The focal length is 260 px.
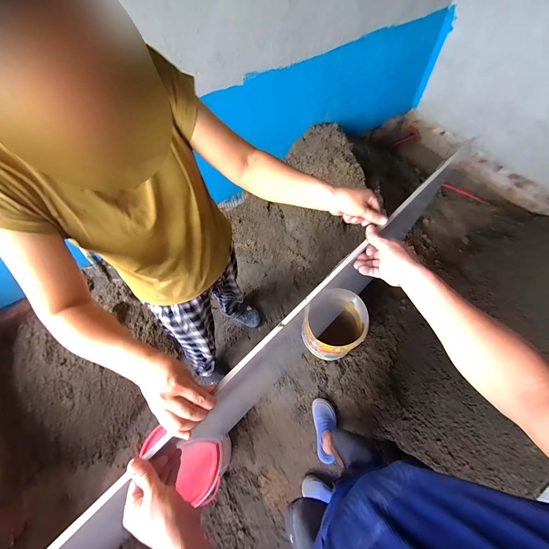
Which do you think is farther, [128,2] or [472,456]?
[472,456]

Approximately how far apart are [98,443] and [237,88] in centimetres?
189.7

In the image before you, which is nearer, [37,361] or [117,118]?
[117,118]

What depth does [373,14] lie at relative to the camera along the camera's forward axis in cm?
137.6

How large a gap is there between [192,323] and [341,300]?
81.4cm

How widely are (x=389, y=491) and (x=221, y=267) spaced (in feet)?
2.16

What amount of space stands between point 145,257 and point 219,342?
40.70 inches

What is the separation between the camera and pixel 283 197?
0.60 meters

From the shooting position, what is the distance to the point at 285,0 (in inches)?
45.42

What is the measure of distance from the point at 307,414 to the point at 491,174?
2.10 meters

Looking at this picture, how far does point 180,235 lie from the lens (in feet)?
2.01

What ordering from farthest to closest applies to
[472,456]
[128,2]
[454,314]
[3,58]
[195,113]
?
[472,456]
[128,2]
[195,113]
[454,314]
[3,58]

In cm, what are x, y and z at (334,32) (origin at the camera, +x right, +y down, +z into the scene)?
(30.8, -124.0, 135.0)

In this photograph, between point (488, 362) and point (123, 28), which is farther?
point (488, 362)

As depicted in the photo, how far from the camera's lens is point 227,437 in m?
1.27

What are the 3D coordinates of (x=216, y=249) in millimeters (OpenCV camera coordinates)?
(-168, -71, 761)

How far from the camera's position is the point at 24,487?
1.24 metres

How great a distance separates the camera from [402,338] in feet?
4.69

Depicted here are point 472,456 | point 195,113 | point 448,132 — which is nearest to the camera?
point 195,113

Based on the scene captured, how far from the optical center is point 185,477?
1128 mm

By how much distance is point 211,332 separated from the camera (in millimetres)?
1060

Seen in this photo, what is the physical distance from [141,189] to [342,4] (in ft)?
4.88

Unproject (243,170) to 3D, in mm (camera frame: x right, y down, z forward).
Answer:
(-69, -232, 585)
